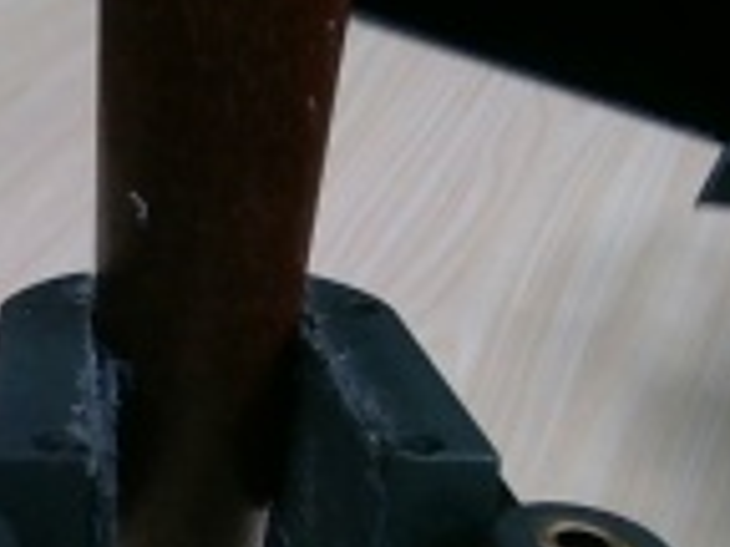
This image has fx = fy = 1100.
Of pixel <468, 331> and pixel <580, 144>, the camera is farther from pixel <580, 144>.
Relative to the camera, pixel <63, 235> sits at a depth of 18.8 in.
The actual distance between pixel <468, 331> and pixel <63, 235> is close to 7.0 in.
Pixel <691, 139> appears at a camera distance of 25.0 in.
Pixel <636, 321> sits 20.1 in from the camera.
Pixel <12, 276> sits 17.8 in from the camera.
The distance from the camera to pixel <271, 215> comes out to 3.4 in.
The real-world distance between pixel <580, 144> and pixel <271, 215> is approximately 21.4 in.
